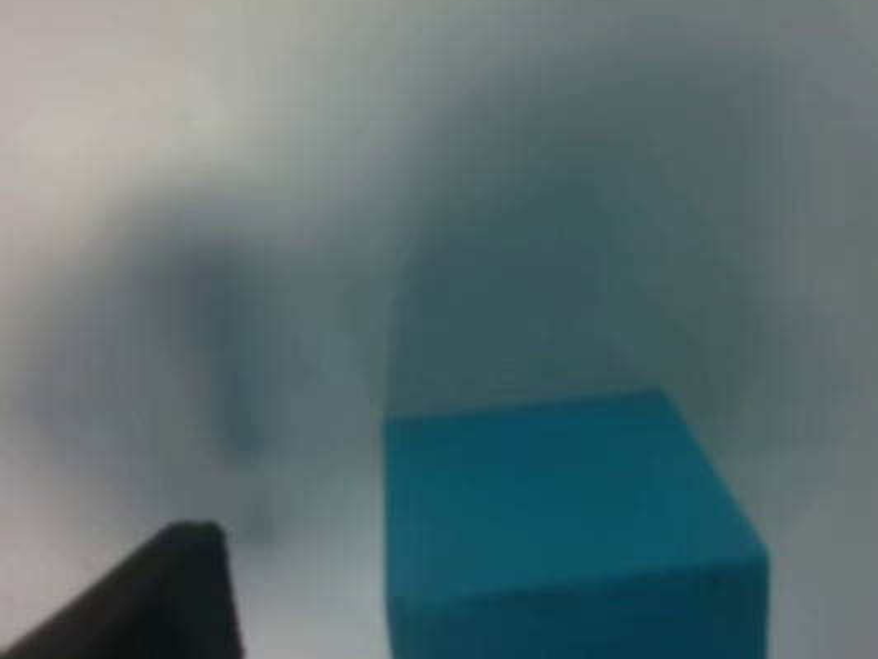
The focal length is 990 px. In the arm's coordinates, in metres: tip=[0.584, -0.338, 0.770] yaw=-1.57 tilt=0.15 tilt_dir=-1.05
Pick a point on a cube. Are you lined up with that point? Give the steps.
Cube: pixel (570, 544)
Spot straight below the gripper: (563, 567)
Offset right in the image ≈ -0.003 m
Offset up in the image ≈ 0.014 m
Image right, in the arm's axes = (cos(yaw), sin(yaw)) = (cos(-1.57), sin(-1.57)) = (0.001, -1.000)
Image up, in the arm's axes = (-sin(yaw), cos(yaw)) = (1.000, 0.001)
Move = offset right × image right + offset up × image up = -0.003 × (0.001, -1.000) + 0.014 × (1.000, 0.001) = (0.014, 0.003) m
Target = tip + move = (0.584, -0.338) + (0.014, 0.003) = (0.598, -0.335) m
Distance to move = √(0.014² + 0.003²) = 0.014 m
Lined up (within 0.02 m)? 0.014 < 0.02, so yes
